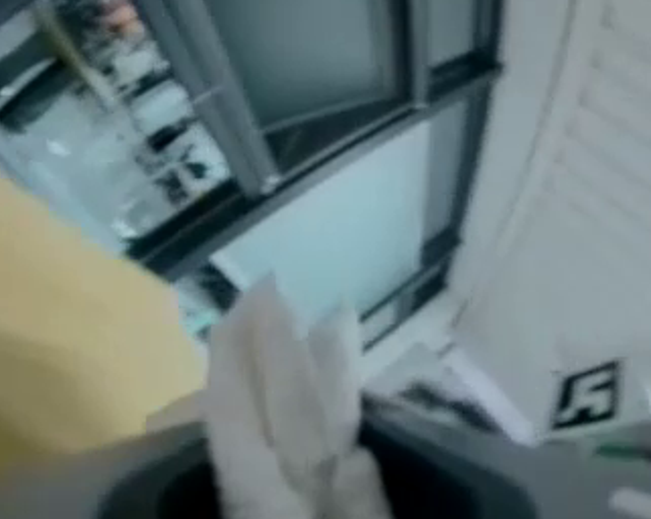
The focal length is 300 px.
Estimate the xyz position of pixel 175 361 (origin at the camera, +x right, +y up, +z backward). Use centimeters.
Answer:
(-19.9, -13.7, -37.0)

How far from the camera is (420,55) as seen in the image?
108.8 cm

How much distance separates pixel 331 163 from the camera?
1.188 metres

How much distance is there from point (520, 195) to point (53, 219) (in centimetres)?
229.1

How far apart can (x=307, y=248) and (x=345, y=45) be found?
0.939 m

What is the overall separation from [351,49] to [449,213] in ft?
5.384

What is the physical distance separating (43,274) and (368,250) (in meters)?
1.733

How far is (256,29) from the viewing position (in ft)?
2.932

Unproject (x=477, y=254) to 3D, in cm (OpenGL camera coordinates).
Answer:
(131.4, 4.4, -249.9)

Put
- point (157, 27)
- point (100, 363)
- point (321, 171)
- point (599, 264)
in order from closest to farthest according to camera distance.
1. point (100, 363)
2. point (157, 27)
3. point (321, 171)
4. point (599, 264)

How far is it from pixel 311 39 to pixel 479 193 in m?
1.704

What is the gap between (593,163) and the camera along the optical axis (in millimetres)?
1357

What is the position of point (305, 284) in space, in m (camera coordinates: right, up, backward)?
(-0.116, -0.147, -1.751)

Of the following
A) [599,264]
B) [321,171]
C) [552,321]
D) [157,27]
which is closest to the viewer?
[157,27]

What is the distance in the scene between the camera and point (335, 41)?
1.047 metres

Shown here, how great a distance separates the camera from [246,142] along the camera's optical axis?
93.7 centimetres

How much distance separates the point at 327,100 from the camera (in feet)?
4.014

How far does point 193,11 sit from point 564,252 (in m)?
2.357

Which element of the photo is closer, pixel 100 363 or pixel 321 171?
pixel 100 363

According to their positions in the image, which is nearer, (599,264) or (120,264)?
(120,264)

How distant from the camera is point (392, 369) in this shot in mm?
2918

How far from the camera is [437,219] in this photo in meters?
2.346

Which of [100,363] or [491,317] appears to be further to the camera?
[491,317]
